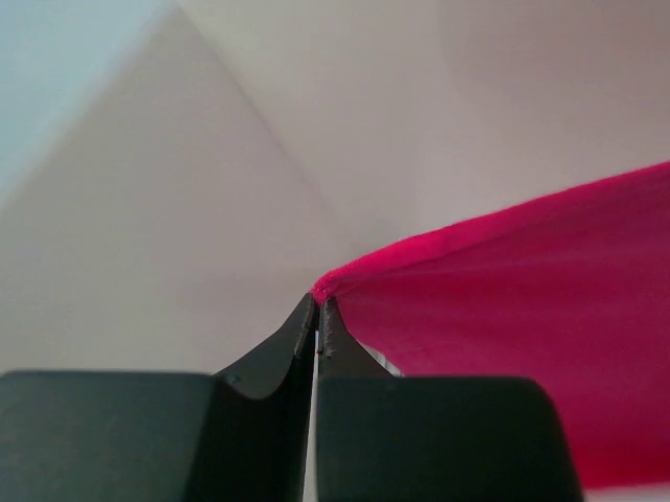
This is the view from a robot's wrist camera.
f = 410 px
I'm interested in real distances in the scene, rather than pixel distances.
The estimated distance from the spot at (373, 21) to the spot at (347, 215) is 311 mm.
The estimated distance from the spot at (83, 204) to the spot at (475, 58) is 382 mm.
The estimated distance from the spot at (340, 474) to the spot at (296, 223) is 540 mm.
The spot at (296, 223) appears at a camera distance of 564 mm.
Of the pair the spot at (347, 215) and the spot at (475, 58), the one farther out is the spot at (347, 215).
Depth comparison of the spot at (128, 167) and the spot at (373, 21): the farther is the spot at (373, 21).
